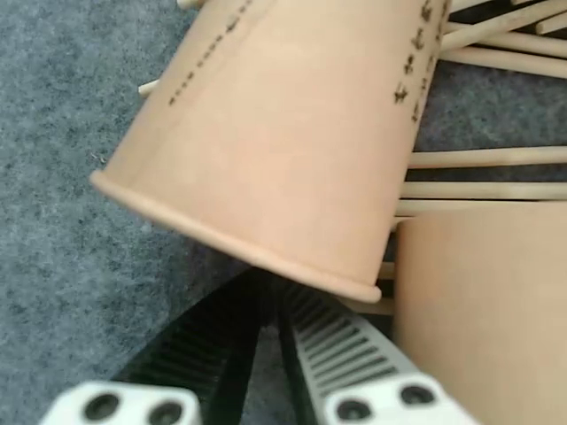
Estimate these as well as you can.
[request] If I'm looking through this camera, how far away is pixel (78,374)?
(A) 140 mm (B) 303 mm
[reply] A
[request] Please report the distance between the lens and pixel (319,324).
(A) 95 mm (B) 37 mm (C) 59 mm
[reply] A
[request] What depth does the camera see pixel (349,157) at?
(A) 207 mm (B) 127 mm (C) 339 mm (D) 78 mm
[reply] D
